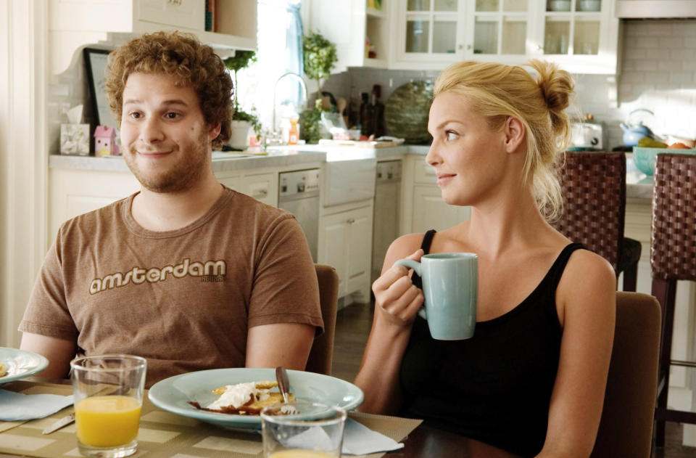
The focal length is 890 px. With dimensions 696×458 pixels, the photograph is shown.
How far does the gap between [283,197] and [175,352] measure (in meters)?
2.78

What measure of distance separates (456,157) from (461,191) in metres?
0.06

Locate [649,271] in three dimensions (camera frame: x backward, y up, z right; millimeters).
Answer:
(-3559, -171, 1205)

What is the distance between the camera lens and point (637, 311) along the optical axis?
137 centimetres

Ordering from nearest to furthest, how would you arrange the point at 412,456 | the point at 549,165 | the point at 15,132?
the point at 412,456, the point at 549,165, the point at 15,132

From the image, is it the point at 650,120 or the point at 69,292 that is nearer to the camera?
the point at 69,292

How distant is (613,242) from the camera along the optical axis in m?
2.94

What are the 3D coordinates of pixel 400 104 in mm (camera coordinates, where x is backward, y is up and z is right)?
(-6504, 904, 383)

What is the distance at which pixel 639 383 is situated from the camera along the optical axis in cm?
136

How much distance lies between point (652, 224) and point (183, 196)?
1.80 metres

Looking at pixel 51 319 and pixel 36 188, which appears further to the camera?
pixel 36 188

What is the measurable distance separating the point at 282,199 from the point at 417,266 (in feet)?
10.3

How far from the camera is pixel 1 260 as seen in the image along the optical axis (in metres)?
3.47

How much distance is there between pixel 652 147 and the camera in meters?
3.52

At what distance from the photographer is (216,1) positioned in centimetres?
427

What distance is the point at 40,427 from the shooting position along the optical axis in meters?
1.12

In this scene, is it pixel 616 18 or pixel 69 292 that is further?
pixel 616 18

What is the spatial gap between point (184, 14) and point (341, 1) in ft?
8.42

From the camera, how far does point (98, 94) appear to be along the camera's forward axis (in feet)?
12.1

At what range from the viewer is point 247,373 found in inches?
50.2

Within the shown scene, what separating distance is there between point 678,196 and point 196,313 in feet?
6.08

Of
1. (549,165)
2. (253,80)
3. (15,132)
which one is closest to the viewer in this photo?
(549,165)

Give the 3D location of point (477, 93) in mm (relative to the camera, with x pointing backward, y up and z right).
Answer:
(-1449, 219, 210)
